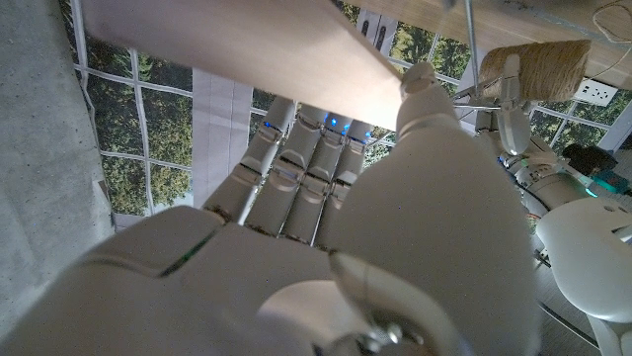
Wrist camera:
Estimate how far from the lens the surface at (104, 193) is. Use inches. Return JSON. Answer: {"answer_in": 27.4}
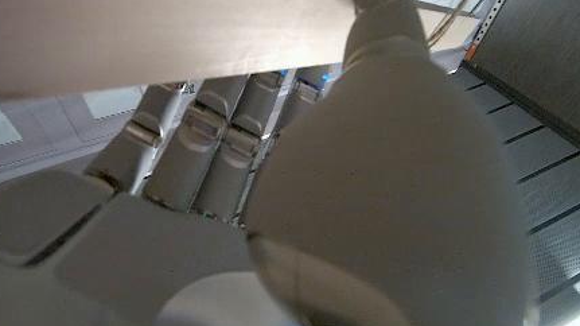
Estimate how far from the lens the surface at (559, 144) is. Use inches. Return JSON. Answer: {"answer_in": 69.6}
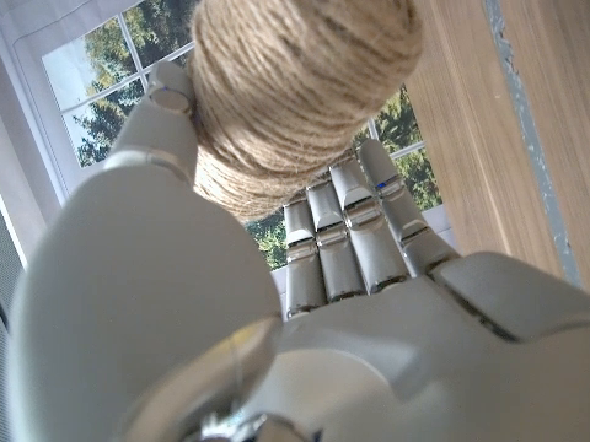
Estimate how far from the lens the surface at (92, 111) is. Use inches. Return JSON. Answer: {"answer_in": 23.4}
